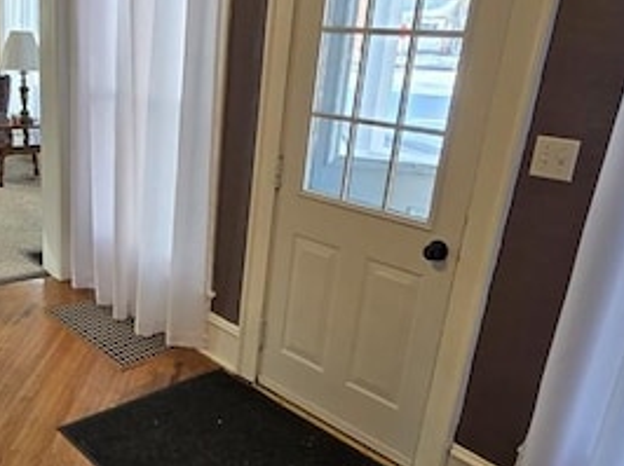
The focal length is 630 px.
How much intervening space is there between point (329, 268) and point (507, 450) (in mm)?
861

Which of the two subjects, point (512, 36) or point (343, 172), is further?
point (343, 172)

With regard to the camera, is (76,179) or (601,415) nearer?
(601,415)

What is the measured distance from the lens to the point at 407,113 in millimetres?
2224

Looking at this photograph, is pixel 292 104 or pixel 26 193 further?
pixel 26 193

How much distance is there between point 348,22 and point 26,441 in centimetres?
192

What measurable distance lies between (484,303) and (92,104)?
2.18 m

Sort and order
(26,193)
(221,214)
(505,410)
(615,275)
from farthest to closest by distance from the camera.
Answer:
(26,193) > (221,214) > (505,410) > (615,275)

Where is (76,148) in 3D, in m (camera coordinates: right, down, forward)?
(-1.33, -0.47, 3.35)

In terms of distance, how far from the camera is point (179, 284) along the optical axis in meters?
2.96

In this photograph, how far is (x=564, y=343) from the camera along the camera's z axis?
1822mm

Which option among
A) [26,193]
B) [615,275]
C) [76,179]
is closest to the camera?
[615,275]

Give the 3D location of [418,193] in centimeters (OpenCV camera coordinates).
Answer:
(32, -12, 224)

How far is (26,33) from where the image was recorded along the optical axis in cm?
565

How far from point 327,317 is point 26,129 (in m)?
4.75

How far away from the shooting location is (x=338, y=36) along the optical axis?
92.4 inches

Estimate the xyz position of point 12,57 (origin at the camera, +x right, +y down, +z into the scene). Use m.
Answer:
(-2.85, -1.67, 5.60)

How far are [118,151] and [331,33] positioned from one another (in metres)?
1.28

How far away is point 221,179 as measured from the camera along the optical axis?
2.82 metres

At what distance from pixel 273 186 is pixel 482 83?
0.89 metres

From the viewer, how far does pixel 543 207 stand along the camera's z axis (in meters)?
2.00

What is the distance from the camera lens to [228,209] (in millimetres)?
2827

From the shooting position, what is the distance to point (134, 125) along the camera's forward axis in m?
3.01
